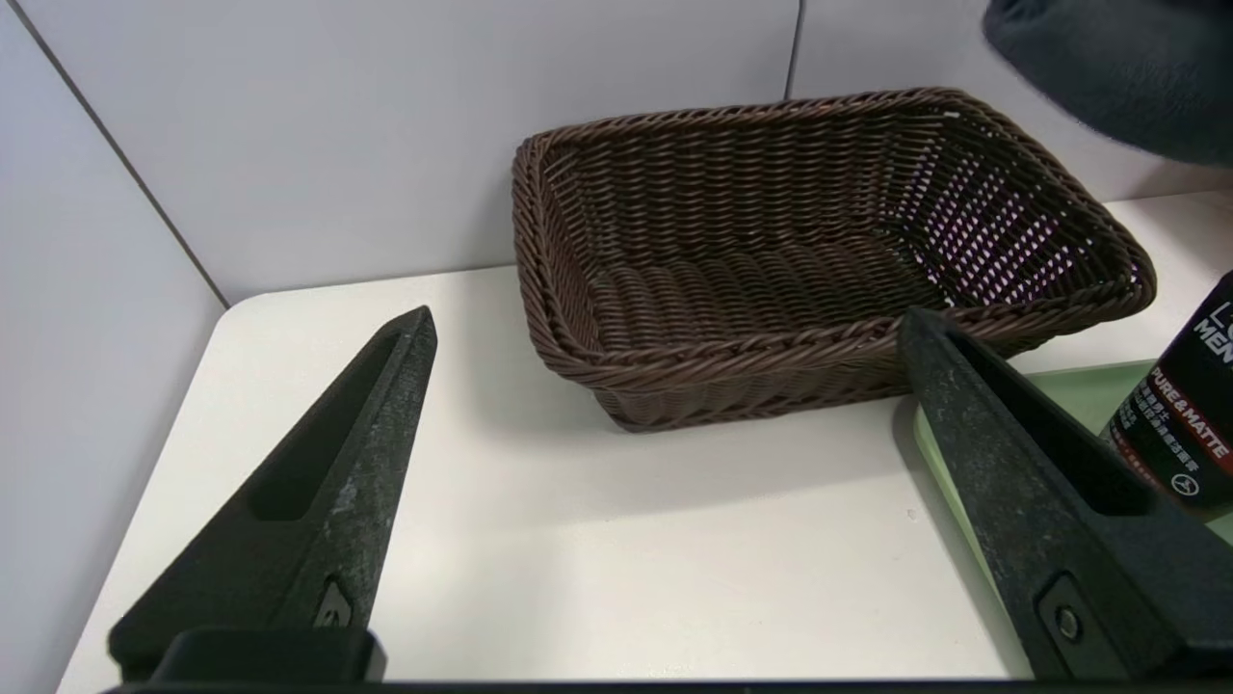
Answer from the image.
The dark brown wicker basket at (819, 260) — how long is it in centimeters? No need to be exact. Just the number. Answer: 30
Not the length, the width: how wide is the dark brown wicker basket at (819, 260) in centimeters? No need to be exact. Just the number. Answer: 19
